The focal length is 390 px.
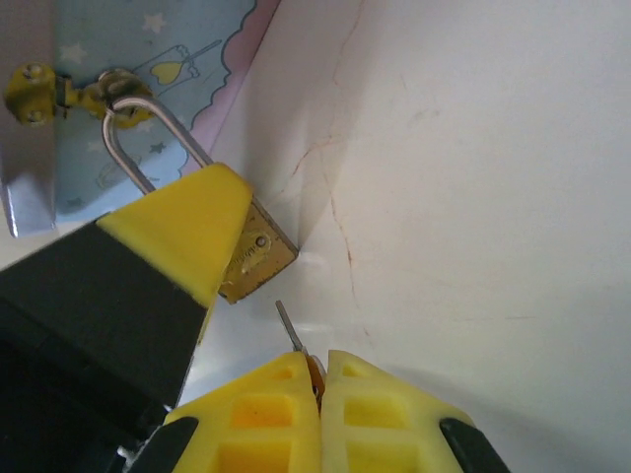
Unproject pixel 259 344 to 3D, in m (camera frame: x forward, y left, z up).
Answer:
(0.169, 0.023, -0.047)

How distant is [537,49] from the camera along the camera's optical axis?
68 mm

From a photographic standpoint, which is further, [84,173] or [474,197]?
[84,173]

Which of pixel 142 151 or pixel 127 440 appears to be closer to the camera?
pixel 127 440

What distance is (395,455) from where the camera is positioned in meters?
0.06

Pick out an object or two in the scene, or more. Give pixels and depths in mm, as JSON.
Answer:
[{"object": "key", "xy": [288, 330], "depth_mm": 145}, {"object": "padlock", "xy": [258, 258], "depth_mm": 128}]

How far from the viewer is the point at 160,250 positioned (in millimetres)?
99

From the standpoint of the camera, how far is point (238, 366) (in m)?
0.19

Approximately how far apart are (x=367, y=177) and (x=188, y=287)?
0.06 m

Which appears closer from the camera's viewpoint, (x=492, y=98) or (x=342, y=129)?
(x=492, y=98)

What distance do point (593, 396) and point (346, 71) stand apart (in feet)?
0.30

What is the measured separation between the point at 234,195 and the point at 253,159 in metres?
0.03

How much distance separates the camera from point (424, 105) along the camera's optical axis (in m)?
0.09

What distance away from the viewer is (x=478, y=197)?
0.267 ft

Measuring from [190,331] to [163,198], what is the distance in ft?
0.12

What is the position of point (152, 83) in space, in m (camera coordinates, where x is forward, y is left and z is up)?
(0.120, 0.050, 0.048)

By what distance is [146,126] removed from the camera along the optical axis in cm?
13.8

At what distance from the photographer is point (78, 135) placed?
0.414ft
